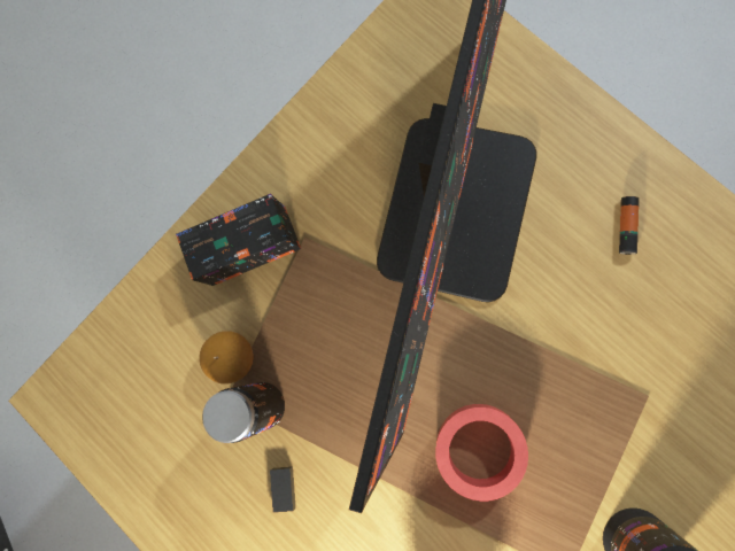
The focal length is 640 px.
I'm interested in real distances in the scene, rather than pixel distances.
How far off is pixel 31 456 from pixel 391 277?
147.6 cm

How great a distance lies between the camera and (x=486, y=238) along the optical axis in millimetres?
808

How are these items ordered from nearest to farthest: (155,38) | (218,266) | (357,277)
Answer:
(218,266)
(357,277)
(155,38)

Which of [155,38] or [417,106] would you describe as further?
[155,38]

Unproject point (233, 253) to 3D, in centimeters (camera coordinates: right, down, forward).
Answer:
(-16.4, -2.8, 78.2)

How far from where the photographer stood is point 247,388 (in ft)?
2.39

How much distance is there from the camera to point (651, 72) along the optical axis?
5.586 ft

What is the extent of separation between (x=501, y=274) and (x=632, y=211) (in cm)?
17.6

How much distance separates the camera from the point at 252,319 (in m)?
0.85

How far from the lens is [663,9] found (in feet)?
5.64

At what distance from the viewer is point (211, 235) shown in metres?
0.79

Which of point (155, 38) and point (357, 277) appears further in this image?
point (155, 38)

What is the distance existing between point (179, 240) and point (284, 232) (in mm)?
133

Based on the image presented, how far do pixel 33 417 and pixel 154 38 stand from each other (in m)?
1.38

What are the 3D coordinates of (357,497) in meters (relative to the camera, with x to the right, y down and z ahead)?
(-0.006, 0.130, 0.372)

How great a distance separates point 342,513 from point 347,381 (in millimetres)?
165

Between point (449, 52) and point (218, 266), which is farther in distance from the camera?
point (449, 52)

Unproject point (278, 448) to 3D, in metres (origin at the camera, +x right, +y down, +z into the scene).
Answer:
(-0.115, 0.224, 0.824)

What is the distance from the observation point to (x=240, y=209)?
787 millimetres

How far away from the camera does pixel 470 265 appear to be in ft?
2.65

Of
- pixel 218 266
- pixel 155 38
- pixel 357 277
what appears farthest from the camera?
pixel 155 38

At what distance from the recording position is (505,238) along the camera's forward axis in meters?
0.81

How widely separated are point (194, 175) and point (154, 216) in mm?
166
